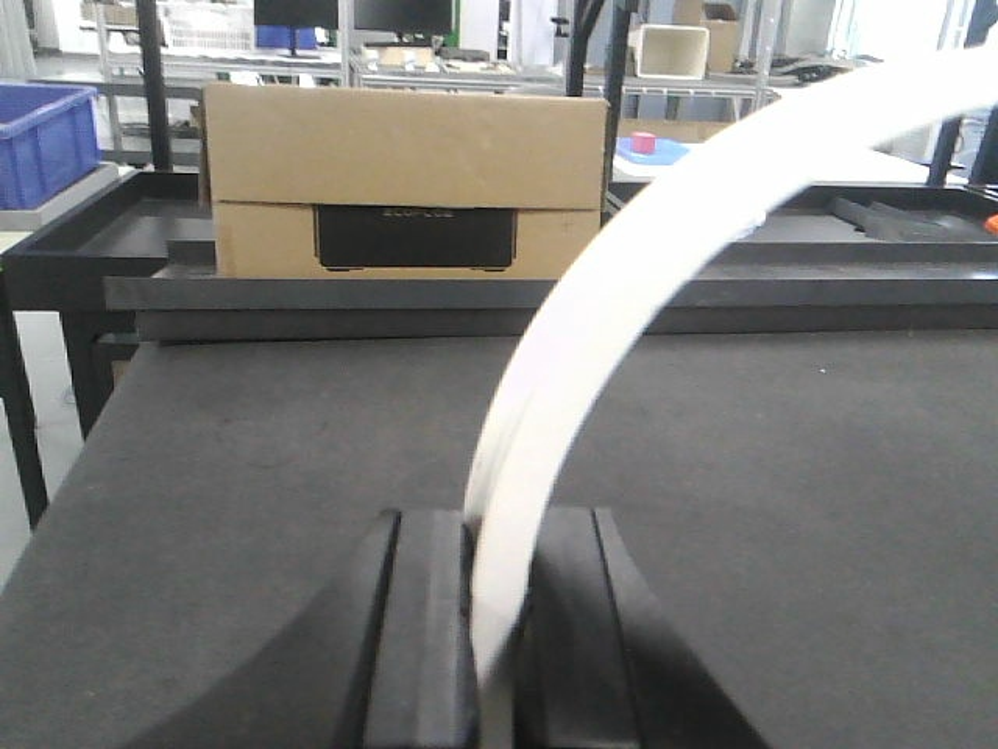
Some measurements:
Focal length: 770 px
For the cardboard box seen at <340, 183>, the width is 20.9 cm.
The object referred to as the cardboard box seen at <340, 183> is roughly 44.6 cm long.
In this image, the depth of the blue bin seen at <50, 147> is roughly 143.2 cm.
The distance from the camera to the cardboard box seen at <340, 183> is 87.4 cm.
